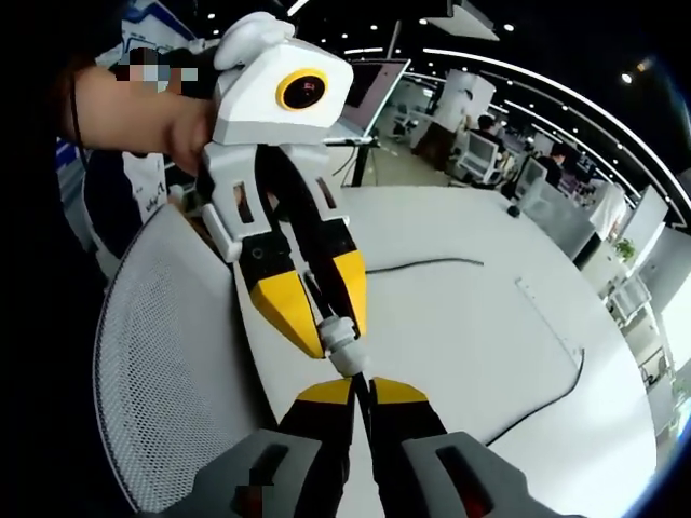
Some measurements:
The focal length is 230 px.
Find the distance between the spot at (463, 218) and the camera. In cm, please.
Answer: Approximately 63.1 centimeters
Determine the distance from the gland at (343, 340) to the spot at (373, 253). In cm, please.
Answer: Approximately 33.1 centimeters
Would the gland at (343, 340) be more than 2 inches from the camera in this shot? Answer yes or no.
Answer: Yes
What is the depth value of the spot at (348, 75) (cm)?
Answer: Approximately 9.8 centimeters
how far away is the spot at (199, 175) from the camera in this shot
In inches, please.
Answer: Approximately 4.4 inches
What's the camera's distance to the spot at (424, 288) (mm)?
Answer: Approximately 395 millimeters
